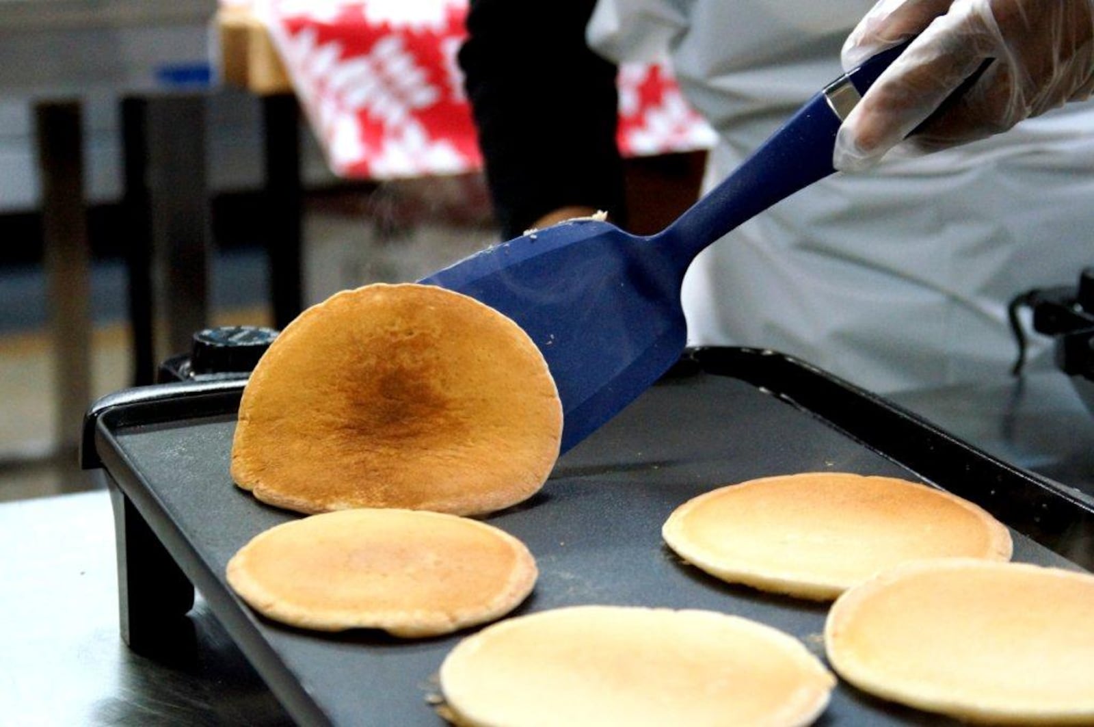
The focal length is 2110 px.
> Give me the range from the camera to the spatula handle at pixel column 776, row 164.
0.841 m
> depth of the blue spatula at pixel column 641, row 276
0.875 m
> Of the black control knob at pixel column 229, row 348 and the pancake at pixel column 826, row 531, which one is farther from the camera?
the black control knob
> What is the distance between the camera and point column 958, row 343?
1.093 m
